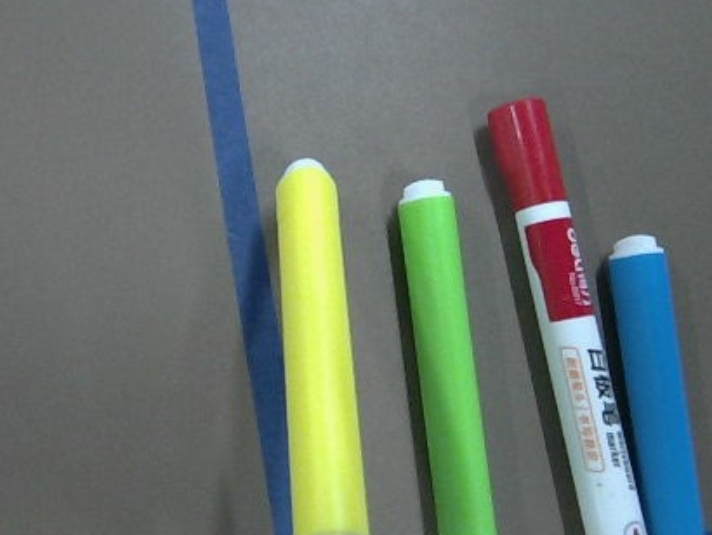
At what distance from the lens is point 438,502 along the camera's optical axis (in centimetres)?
21.8

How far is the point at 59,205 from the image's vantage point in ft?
0.691

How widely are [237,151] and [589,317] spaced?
108mm

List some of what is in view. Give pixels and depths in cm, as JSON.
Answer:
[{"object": "yellow pen", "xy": [320, 374], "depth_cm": 17.1}]

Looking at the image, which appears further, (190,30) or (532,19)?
(532,19)

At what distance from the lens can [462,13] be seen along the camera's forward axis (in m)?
0.250

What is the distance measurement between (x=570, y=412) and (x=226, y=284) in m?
0.100

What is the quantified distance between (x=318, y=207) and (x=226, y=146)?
0.150 feet

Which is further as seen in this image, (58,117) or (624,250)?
(624,250)

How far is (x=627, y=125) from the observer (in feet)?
0.844

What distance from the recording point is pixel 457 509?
215 mm

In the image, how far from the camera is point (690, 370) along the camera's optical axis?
0.815 feet

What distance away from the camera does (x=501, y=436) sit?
0.231m

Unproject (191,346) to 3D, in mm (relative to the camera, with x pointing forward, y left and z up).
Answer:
(213, 44, -21)

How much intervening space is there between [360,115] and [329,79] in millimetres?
14

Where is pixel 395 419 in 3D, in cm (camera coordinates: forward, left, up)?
(22.4, -1.1, -4.2)

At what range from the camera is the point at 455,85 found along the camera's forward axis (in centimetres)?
24.5

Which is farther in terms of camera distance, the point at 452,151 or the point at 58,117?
the point at 452,151
